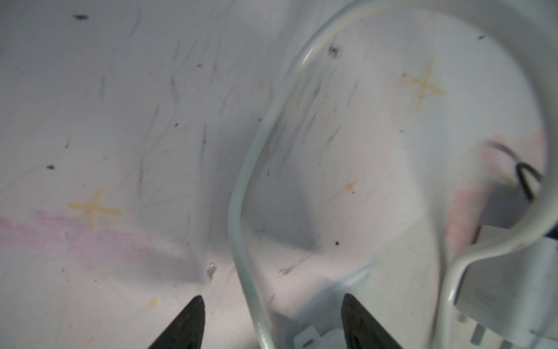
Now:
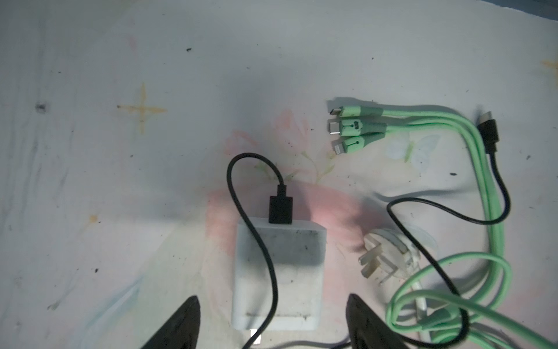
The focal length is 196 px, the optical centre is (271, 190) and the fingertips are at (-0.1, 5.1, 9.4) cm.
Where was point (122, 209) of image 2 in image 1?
[377, 185]
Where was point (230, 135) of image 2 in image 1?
[491, 137]
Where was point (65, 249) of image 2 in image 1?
[314, 212]
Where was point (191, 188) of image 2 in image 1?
[442, 182]
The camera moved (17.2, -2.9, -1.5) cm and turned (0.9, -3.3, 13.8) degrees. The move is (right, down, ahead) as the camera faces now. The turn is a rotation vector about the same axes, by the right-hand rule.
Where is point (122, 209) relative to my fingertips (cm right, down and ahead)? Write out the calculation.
Match in image 1: (377, 185)
Lens distortion: small
Corrected for the turn = (377, 185) rotated by (-0.9, 3.3, -13.8) degrees = (388, 161)
Shift in x = 388 - 122 = 266 px
Pixels from centre = 388 - 271 = 117 px
Depth = (focal length * move right - pixels from centre * move ahead) / shift = (196 * 17.2 - 117 * (-1.5)) / 266 = (3371.2 - (-175.5)) / 266 = 3546.7 / 266 = 13.3 cm
Right of the camera = (x - centre x) * depth / focal length = (122 - 271) * 13.3 / 196 = -10.1 cm
Down from the camera = (y - centre y) * depth / focal length = (209 - 190) * 13.3 / 196 = 1.3 cm
From the fingertips = (right, down, depth) - fingertips = (-10.1, 1.3, 13.3) - (-0.1, 5.1, 9.4) = (-10.0, -3.8, 3.9) cm
Would closing now pinch that exact spot? no
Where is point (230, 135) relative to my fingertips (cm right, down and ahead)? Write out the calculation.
Match in image 1: (491, 137)
Lens distortion: small
Corrected for the turn = (491, 137) rotated by (-0.9, 3.3, -13.8) degrees = (496, 81)
Shift in x = 496 - 230 = 266 px
Pixels from centre = 496 - 271 = 225 px
Depth = (focal length * move right - pixels from centre * move ahead) / shift = (196 * 17.2 - 225 * (-1.5)) / 266 = (3371.2 - (-337.5)) / 266 = 3708.7 / 266 = 13.9 cm
Right of the camera: about -2.9 cm
Down from the camera: about -3.7 cm
From the fingertips = (right, down, depth) - fingertips = (-2.9, -3.7, 13.9) - (-0.1, 5.1, 9.4) = (-2.8, -8.8, 4.5) cm
Would closing now pinch that exact spot? no
